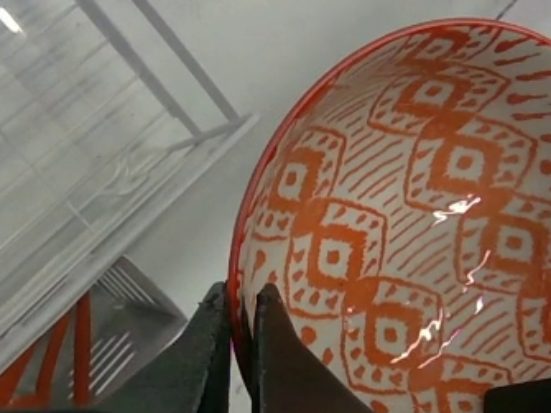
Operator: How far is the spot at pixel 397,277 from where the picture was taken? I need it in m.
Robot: ~0.190 m.
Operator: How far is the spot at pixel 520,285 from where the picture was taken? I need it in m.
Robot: ~0.190 m.
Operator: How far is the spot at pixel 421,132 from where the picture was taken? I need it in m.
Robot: ~0.186 m.
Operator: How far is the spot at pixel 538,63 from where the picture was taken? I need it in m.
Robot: ~0.172 m.
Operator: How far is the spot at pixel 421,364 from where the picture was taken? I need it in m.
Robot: ~0.185 m.
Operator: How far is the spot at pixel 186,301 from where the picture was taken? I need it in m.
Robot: ~0.444 m.
